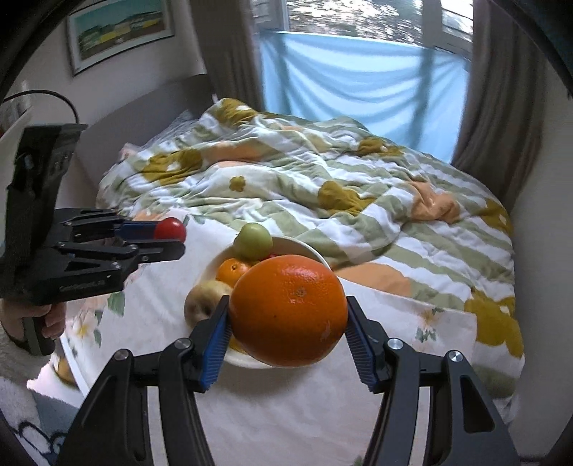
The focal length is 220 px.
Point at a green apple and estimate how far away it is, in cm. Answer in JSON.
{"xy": [253, 241], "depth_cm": 29.8}
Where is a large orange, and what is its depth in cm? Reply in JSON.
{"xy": [287, 306], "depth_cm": 8.8}
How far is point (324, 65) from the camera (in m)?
1.017
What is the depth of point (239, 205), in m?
0.734
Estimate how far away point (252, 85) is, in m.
1.180
